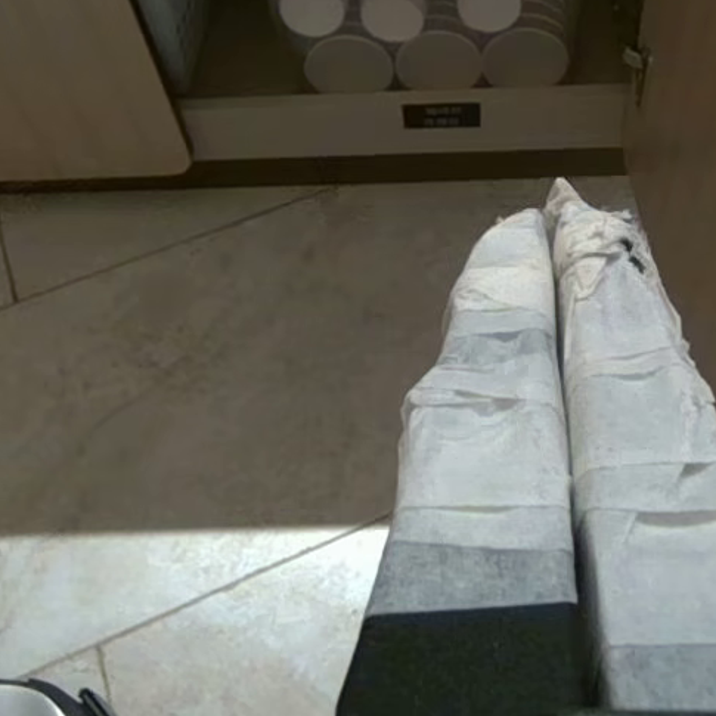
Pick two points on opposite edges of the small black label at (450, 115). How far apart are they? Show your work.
Actual size ≈ 7.1 cm
Endpoints: (403, 115), (480, 115)
Apparent size = 480 − 403 = 77 px
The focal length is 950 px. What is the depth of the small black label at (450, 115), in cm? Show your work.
Depth = focal length × actual size ÷ apparent size = 950 × 7.1 ÷ 77 = 87.6 cm
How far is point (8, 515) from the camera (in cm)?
77.7
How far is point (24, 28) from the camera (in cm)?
75.8
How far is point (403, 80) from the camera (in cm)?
89.2
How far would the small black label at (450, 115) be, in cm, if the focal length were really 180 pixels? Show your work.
Depth = focal length × actual size ÷ apparent size = 180 × 7.1 ÷ 77 = 16.6 cm
